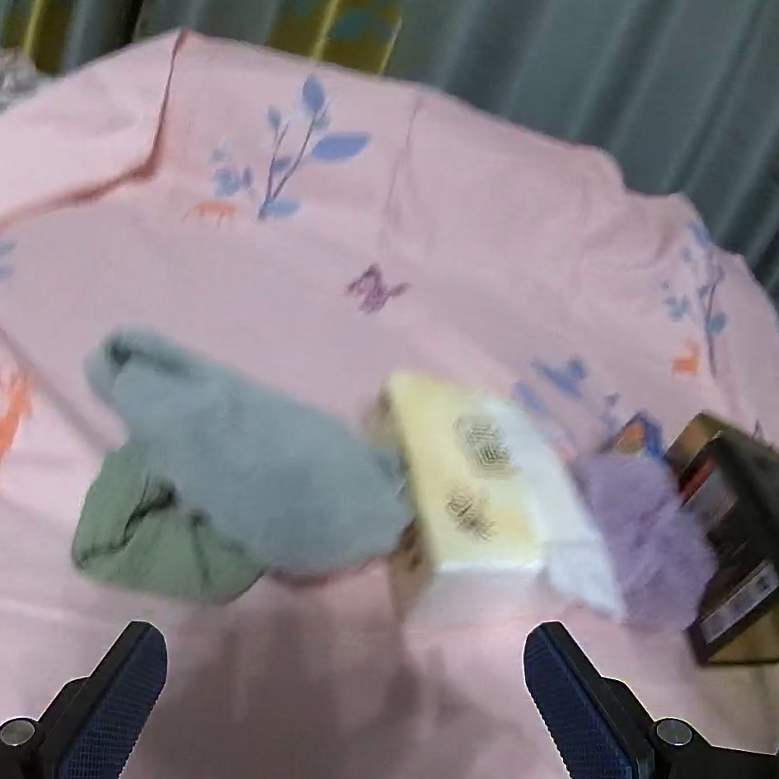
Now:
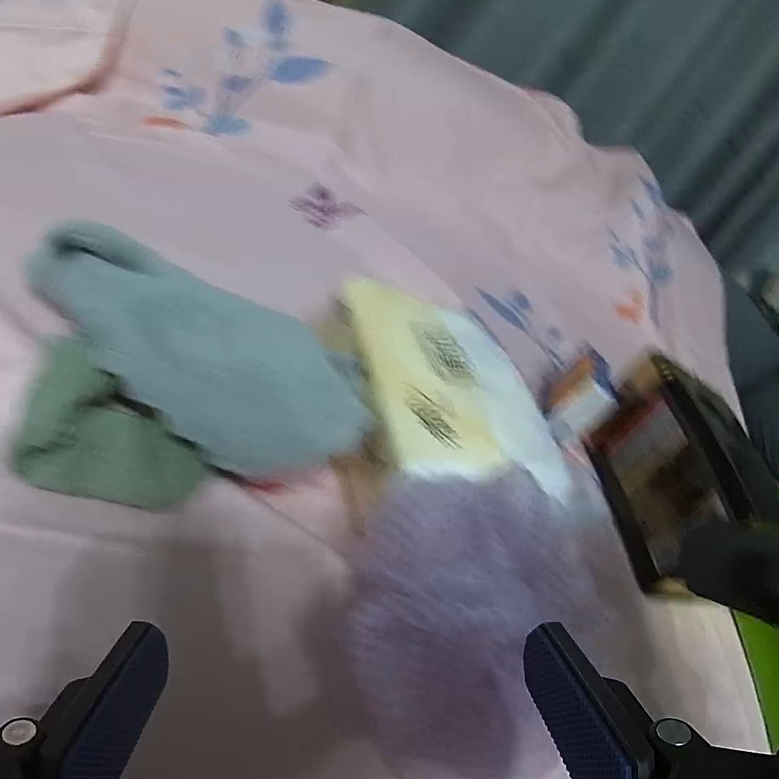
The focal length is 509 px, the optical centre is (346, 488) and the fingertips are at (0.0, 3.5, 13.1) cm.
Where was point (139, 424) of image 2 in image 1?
[192, 526]
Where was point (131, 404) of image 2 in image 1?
[183, 507]
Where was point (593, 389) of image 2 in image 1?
[645, 457]
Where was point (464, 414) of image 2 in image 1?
[501, 506]
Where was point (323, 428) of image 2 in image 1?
[363, 528]
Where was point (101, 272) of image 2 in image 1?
[151, 378]
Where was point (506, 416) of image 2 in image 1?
[545, 503]
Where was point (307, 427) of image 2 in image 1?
[348, 527]
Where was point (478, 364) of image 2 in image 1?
[518, 452]
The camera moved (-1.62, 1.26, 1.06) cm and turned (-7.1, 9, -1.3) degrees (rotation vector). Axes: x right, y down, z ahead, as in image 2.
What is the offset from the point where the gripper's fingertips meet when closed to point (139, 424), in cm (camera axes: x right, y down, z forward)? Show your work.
In image 1: (192, 526)
Lens distortion: too large to triangulate
Estimated depth ≈ 16.7 cm
Right of the camera ≈ -7.2 cm
Down from the camera ≈ -2.2 cm
From the fingertips = (right, down, depth) - fingertips = (-7.2, -2.2, 16.7) - (0.0, 3.5, 13.1) = (-7.2, -5.7, 3.6) cm
Would the fingertips close on that exact spot? no
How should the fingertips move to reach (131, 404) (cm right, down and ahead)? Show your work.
In image 1: (183, 507)
Lens distortion: too large to triangulate
Estimated depth ≈ 16.7 cm
Right of the camera ≈ -7.6 cm
Down from the camera ≈ -3.0 cm
From the fingertips = (right, down, depth) - fingertips = (-7.6, -3.0, 16.7) - (0.0, 3.5, 13.1) = (-7.6, -6.5, 3.6) cm
Would the fingertips close on that exact spot? no
